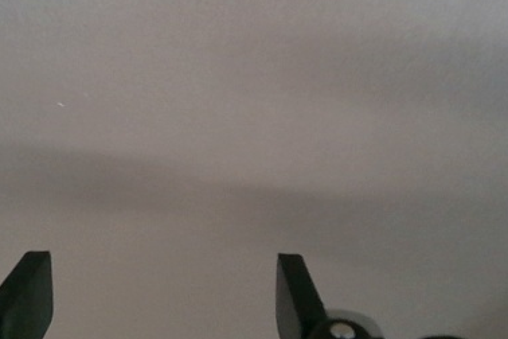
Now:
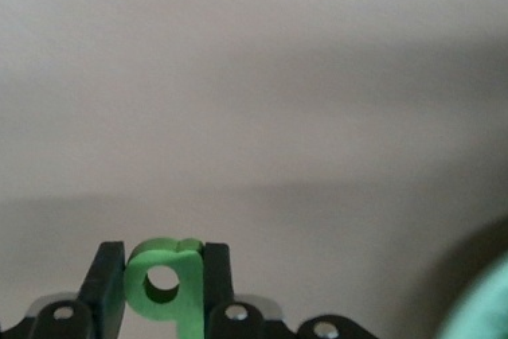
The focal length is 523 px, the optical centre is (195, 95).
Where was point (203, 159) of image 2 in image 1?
[292, 252]
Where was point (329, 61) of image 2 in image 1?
[425, 187]
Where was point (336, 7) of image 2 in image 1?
[441, 141]
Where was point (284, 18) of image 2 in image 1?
[391, 142]
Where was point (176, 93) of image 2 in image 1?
[279, 191]
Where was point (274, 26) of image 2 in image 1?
[381, 148]
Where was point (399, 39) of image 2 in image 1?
[494, 179]
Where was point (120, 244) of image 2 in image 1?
on the gripper
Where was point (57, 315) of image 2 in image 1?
on the gripper
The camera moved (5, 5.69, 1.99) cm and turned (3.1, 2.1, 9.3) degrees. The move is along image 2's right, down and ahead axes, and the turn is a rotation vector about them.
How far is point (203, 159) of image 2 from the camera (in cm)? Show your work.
In image 1: (292, 252)
Lens distortion: small
Corrected for the turn = (292, 252) rotated by (-3.1, -2.1, -9.3) degrees = (300, 266)
Parallax in y = 266 - 159 = 107 px
Pixels from centre = 266 - 95 = 171 px
Depth = (focal length * move down - pixels from centre * move ahead) / parallax = (523 * 5.69 - 171 * 1.99) / 107 = (2975.87 - 340.29) / 107 = 2635.58 / 107 = 24.6 cm
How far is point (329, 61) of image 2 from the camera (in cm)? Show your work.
In image 1: (425, 187)
Lens distortion: small
Corrected for the turn = (425, 187) rotated by (-3.1, -2.1, -9.3) degrees = (418, 178)
Parallax in y = 178 - 61 = 117 px
Pixels from centre = 178 - 95 = 83 px
Depth = (focal length * move down - pixels from centre * move ahead) / parallax = (523 * 5.69 - 83 * 1.99) / 117 = (2975.87 - 165.17) / 117 = 2810.7 / 117 = 24.0 cm
